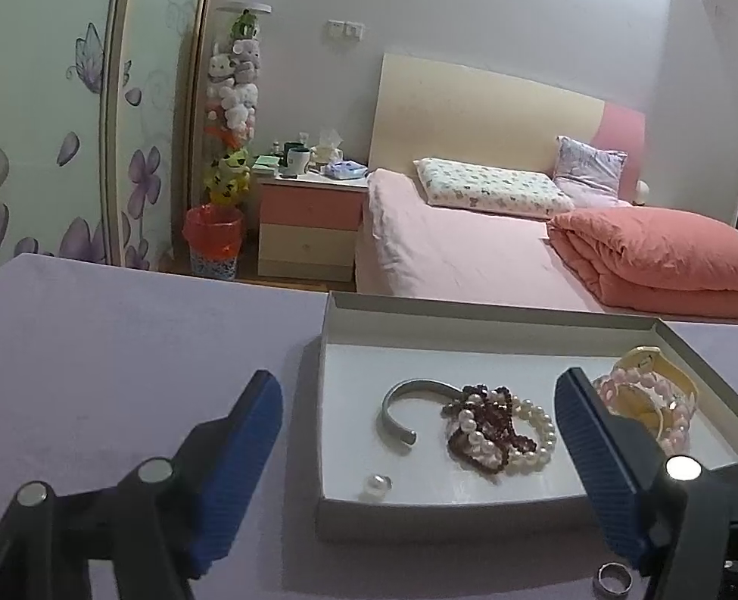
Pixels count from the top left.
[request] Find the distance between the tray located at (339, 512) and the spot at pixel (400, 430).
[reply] 0.088 m
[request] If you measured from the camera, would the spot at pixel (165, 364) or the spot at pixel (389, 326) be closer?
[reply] the spot at pixel (165, 364)
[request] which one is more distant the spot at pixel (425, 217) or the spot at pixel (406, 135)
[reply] the spot at pixel (406, 135)
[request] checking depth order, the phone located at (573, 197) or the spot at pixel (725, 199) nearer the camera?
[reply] no phone visible
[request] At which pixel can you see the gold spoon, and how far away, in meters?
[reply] not found
